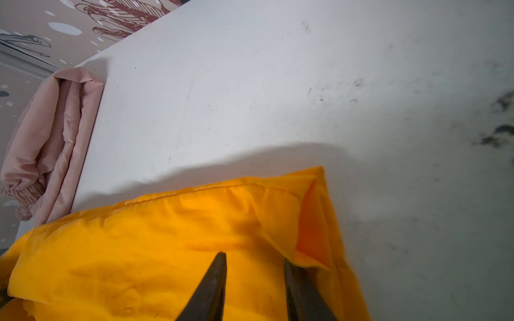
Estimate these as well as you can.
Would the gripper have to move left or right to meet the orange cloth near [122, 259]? left
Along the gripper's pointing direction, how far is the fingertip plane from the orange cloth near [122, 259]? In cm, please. 3.8
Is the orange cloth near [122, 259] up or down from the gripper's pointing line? down
